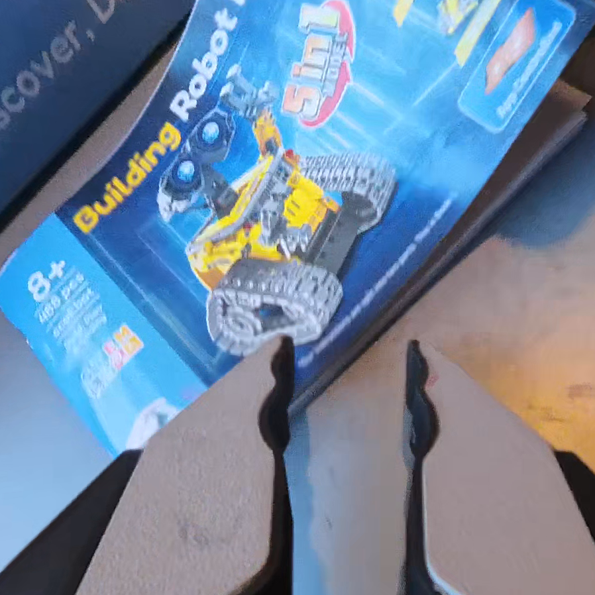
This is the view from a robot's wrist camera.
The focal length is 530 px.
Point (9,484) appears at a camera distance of 18.9 centimeters.
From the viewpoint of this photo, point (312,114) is 18.6 centimeters away.
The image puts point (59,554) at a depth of 7.3 centimeters.
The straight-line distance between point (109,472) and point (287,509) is 3.0 centimeters.
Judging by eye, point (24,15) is 22.1 centimeters from the camera.
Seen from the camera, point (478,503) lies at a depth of 7.6 centimeters.
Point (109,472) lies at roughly 8.9 centimeters from the camera.
